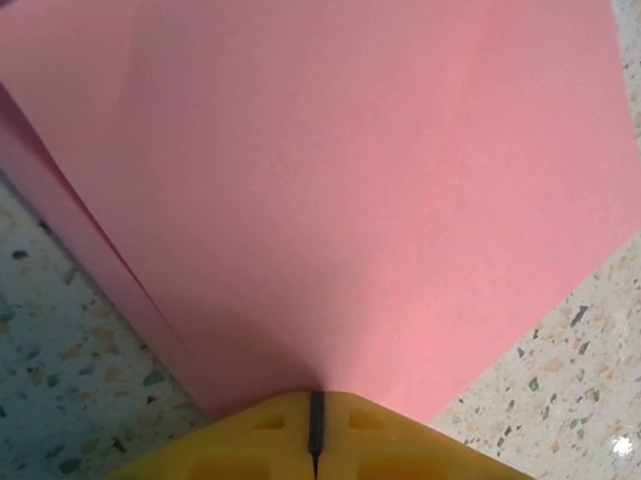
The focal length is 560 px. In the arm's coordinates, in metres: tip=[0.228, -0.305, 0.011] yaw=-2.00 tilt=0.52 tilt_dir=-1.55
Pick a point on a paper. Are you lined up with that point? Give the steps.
Paper: at (314, 114)
Spot straight below the gripper: (311, 417)
Offset right in the image ≈ 0.000 m
Offset up in the image ≈ 0.051 m
Image right, in the arm's axes = (cos(yaw), sin(yaw)) = (cos(-2.00), sin(-2.00)) = (-0.416, -0.909)
Image up, in the arm's axes = (-sin(yaw), cos(yaw)) = (0.909, -0.416)
Move = offset right × image right + offset up × image up = 0.000 × (-0.416, -0.909) + 0.051 × (0.909, -0.416) = (0.046, -0.021) m
New position = tip + move = (0.228, -0.305) + (0.046, -0.021) = (0.274, -0.326) m
Distance to move = √(0.046² + (-0.021)²) = 0.051 m
Lined up (within 0.02 m)? 0.051 ≥ 0.02, so no
